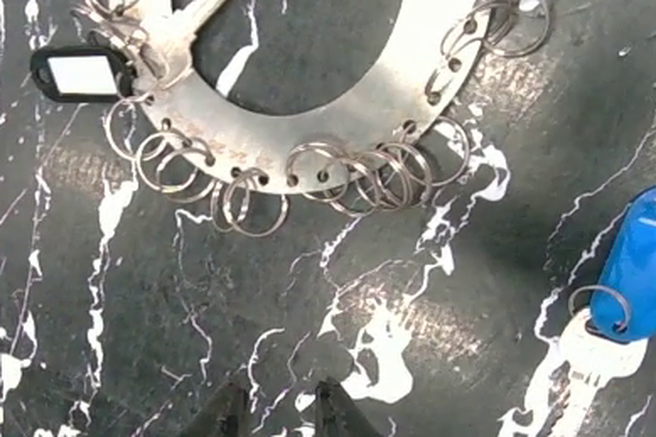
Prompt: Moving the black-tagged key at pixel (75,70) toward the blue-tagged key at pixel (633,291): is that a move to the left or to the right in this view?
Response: right

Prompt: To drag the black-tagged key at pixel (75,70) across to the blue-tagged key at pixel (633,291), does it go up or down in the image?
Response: down

